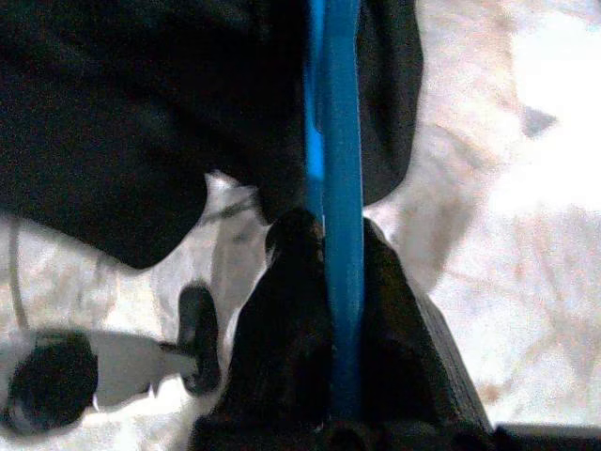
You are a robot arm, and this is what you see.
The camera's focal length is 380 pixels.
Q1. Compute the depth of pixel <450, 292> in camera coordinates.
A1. 61.1 cm

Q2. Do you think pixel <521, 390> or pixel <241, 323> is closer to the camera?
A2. pixel <241, 323>

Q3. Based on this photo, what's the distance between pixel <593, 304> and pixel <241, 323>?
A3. 68.8 cm

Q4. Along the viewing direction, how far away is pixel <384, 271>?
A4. 6.8 cm

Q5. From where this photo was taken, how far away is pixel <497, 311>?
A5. 59.4 cm

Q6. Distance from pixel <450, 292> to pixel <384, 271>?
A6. 59.6 cm

